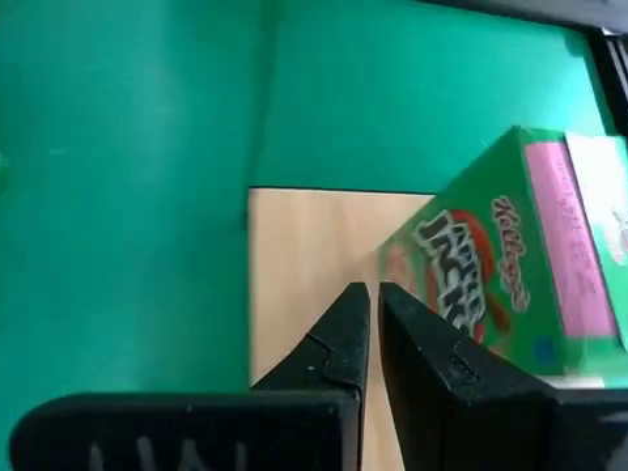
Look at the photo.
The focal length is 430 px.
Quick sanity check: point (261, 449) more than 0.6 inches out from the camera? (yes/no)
Yes

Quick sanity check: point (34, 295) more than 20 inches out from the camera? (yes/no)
No

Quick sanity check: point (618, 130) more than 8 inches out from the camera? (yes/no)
Yes

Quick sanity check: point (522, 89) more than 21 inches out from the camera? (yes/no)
No

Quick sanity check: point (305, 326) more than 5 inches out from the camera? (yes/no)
Yes

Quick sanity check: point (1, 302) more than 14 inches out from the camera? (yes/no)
No

